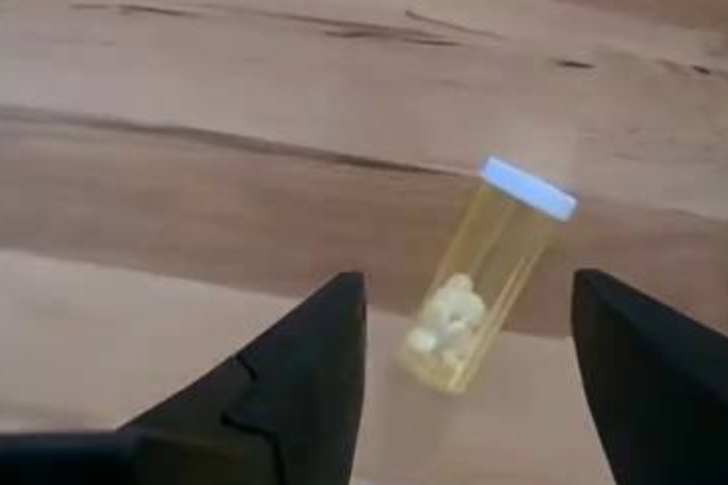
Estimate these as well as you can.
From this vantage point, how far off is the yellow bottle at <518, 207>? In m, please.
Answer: 0.20 m.
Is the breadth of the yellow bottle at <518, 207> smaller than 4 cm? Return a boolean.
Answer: True
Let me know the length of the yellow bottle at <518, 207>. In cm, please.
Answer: 7 cm.
